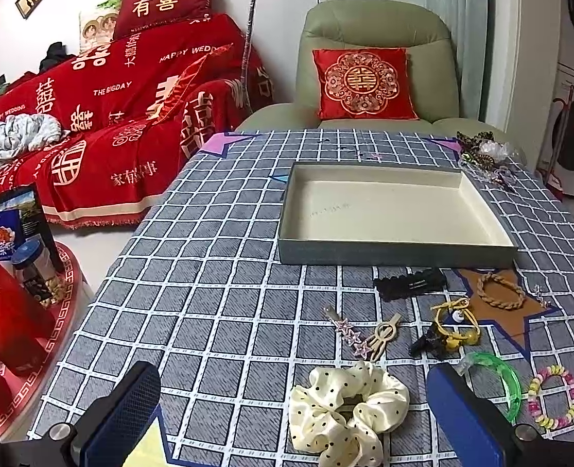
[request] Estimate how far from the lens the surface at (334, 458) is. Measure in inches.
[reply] About 6.3 inches.
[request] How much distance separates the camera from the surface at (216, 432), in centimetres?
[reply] I'd say 20.6 centimetres.
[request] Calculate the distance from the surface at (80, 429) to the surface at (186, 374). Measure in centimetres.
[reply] About 21.0 centimetres apart.
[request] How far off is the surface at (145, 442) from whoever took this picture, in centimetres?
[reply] It's 19.4 centimetres away.
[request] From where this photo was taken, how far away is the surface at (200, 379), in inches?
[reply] Maybe 9.7 inches.
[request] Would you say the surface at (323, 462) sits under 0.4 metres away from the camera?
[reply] yes
